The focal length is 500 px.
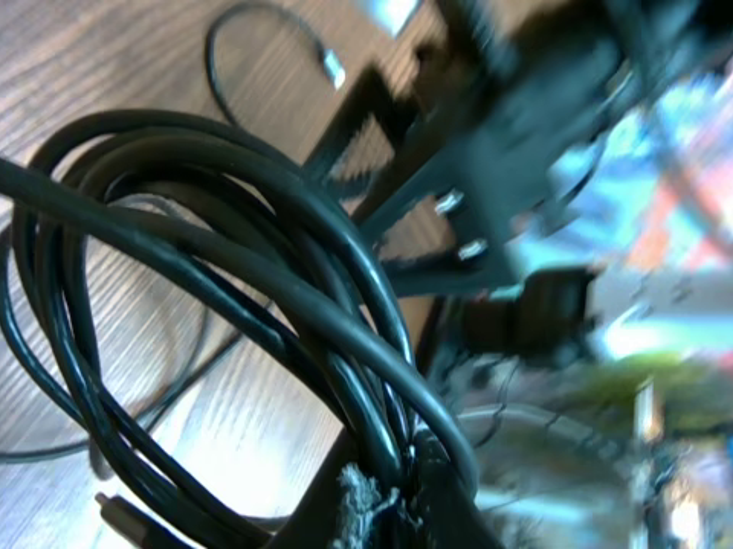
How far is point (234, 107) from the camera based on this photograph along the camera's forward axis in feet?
1.152

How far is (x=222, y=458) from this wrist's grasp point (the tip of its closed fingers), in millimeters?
258

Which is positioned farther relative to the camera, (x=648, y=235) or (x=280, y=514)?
(x=648, y=235)

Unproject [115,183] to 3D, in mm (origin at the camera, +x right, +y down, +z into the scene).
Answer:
(-45, -16, 91)

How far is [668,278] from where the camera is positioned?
1.218 feet

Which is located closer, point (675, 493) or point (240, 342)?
point (240, 342)

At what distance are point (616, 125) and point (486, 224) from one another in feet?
0.245

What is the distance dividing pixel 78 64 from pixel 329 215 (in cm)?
26.7

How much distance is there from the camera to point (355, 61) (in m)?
0.457

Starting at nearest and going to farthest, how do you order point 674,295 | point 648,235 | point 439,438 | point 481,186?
point 439,438, point 481,186, point 674,295, point 648,235

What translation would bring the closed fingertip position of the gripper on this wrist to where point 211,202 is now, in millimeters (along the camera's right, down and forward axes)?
(-32, -46, -8)

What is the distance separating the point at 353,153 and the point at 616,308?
0.854 ft

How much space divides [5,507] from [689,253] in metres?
1.151

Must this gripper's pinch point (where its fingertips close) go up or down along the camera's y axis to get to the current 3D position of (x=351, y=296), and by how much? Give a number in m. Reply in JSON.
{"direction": "up", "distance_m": 0.030}

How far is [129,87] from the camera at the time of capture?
0.296 m

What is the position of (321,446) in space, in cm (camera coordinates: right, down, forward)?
(-3.4, 13.3, 38.5)

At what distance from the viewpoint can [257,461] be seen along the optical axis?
0.339m

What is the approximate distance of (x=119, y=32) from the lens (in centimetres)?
29.5

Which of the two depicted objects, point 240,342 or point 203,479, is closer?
point 203,479

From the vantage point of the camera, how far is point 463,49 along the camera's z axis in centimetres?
17.9

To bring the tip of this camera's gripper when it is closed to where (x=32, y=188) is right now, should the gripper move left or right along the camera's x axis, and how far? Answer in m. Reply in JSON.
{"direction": "left", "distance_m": 0.055}

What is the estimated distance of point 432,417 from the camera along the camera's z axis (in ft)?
0.264

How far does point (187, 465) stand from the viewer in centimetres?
30.0

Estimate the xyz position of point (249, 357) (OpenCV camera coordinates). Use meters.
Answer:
(-0.079, 0.056, 0.342)

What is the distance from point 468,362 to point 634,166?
2.262 feet

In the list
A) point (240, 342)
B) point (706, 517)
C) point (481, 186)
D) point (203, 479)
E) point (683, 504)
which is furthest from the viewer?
point (706, 517)

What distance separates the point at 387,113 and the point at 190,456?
23.0 cm
